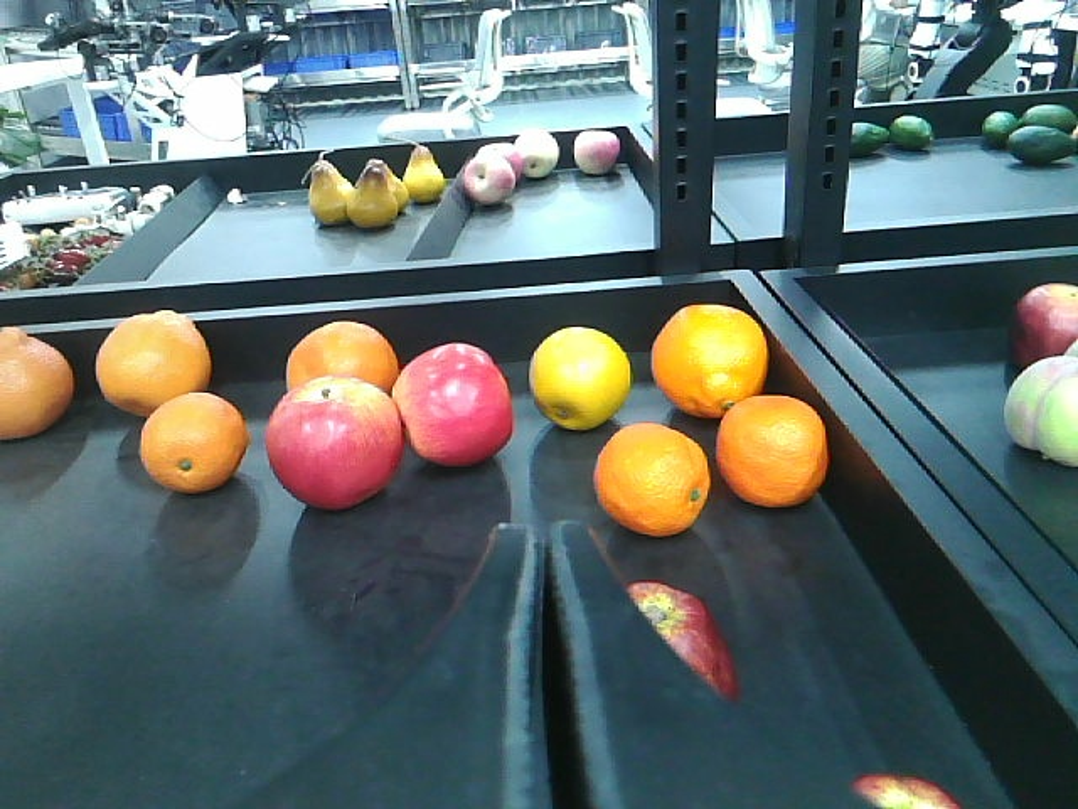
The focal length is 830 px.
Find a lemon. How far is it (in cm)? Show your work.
Pixel: (578, 371)
Edges: (543, 412), (615, 340)
Size in pixels = sqrt((615 - 543)^2 + (412 - 340)^2) = 102 px
True size: about 8.1 cm
Depth = focal length * true size / size in pixels = 830 * 8.1 / 102 = 65.9 cm
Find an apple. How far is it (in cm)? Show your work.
Pixel: (334, 430)
Edges: (274, 469), (398, 413)
Size in pixels = sqrt((398 - 274)^2 + (469 - 413)^2) = 136 px
True size: about 9.4 cm
Depth = focal length * true size / size in pixels = 830 * 9.4 / 136 = 57.4 cm
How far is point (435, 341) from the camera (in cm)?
80.4
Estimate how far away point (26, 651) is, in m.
0.505
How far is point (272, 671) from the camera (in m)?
0.475
